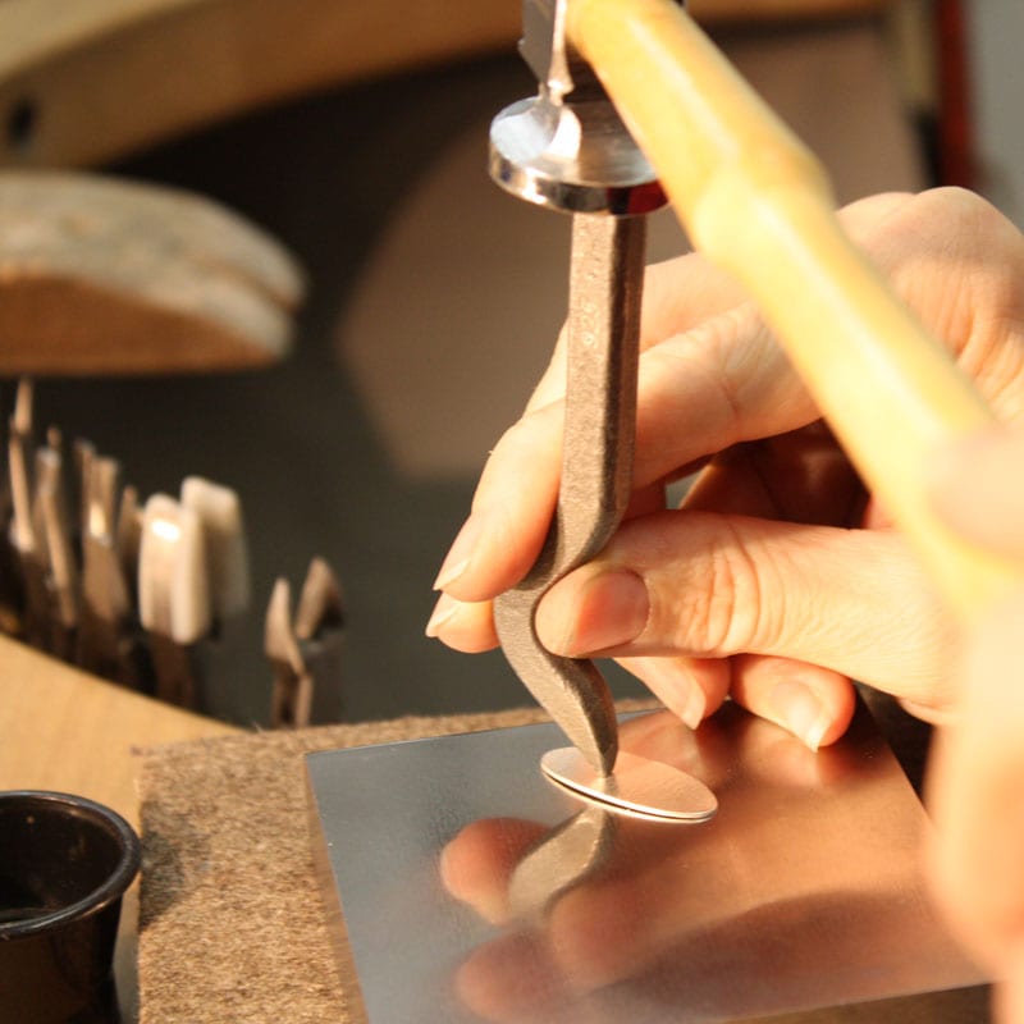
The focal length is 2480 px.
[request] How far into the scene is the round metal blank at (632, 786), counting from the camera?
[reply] around 34 centimeters
